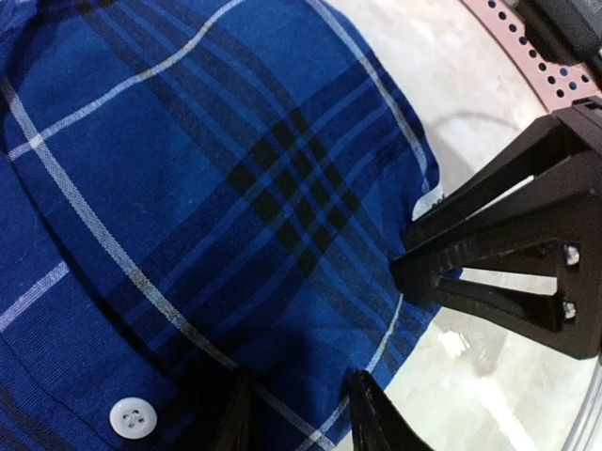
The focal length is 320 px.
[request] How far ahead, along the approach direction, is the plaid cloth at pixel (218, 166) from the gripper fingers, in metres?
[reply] 0.03 m ahead.
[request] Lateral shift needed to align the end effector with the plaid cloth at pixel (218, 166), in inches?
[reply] 1 in left to line up with the plaid cloth at pixel (218, 166).
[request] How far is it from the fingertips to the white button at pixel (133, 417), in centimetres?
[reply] The fingertips are 5 cm from the white button at pixel (133, 417).
